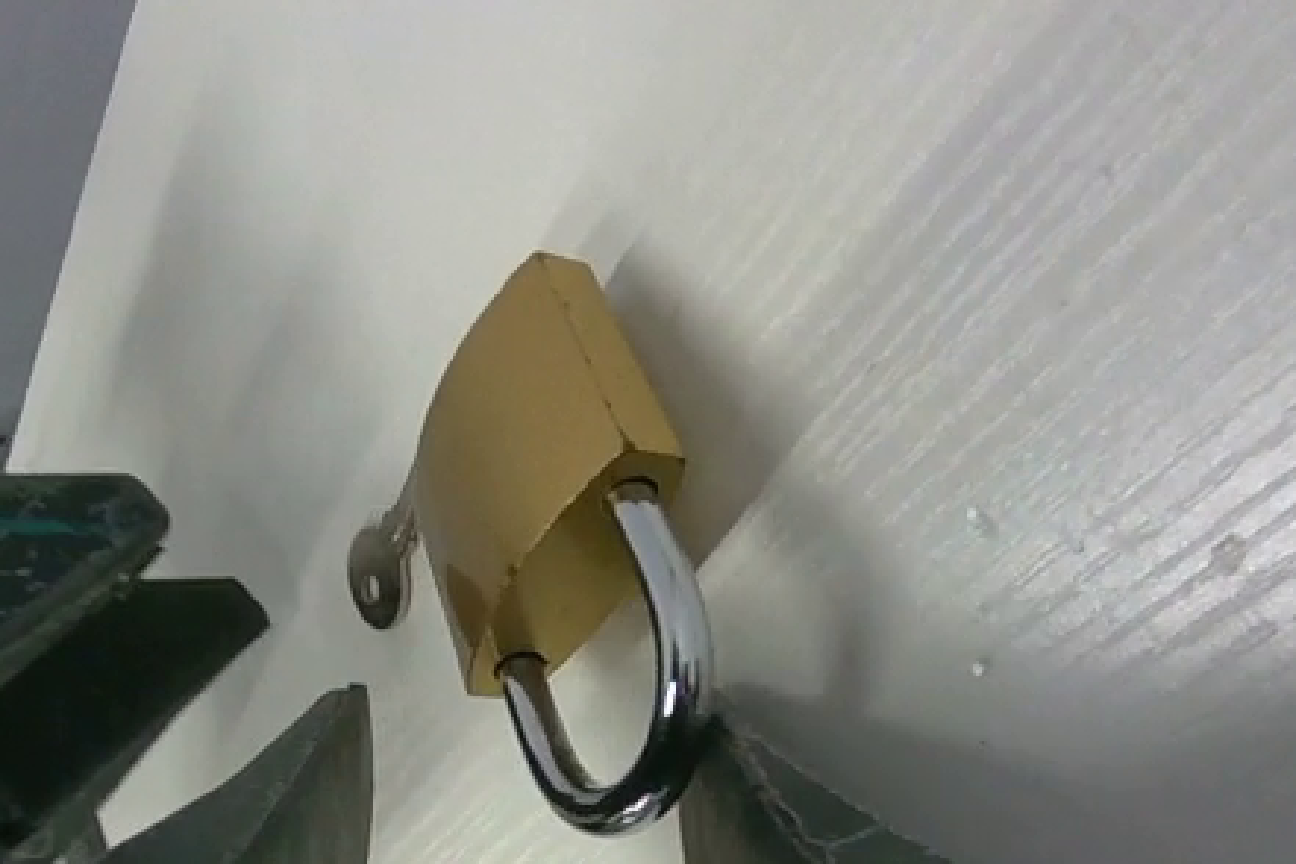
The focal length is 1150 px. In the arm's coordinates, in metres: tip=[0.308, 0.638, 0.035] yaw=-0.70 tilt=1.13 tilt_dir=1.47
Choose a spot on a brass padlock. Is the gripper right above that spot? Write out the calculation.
Brass padlock: at (551, 459)
Where the gripper would land: (526, 709)
Offset right in the picture ≈ 0.011 m
Offset up in the picture ≈ 0.032 m
Picture right, in the arm's axes = (cos(yaw), sin(yaw)) = (cos(-0.70), sin(-0.70)) = (0.765, -0.644)
Picture up, in the arm's axes = (-sin(yaw), cos(yaw)) = (0.644, 0.765)
Move = offset right × picture right + offset up × picture up = 0.011 × (0.765, -0.644) + 0.032 × (0.644, 0.765) = (0.029, 0.017) m
Target = tip + move = (0.308, 0.638) + (0.029, 0.017) = (0.337, 0.655) m
Length of the move = √(0.029² + 0.017²) = 0.034 m
Lined up (within 0.02 m)? 0.034 ≥ 0.02, so no
